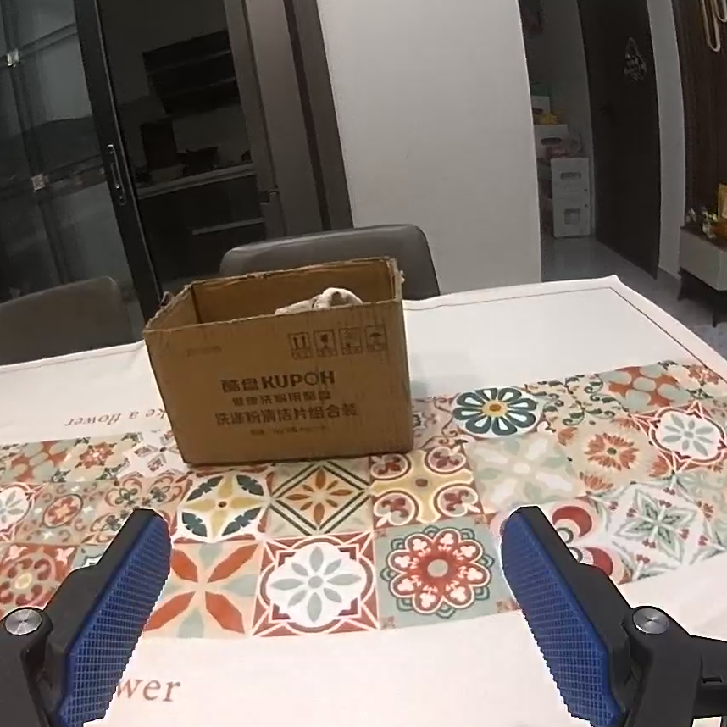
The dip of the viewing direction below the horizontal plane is 28°.
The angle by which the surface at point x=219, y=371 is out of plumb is 1°.
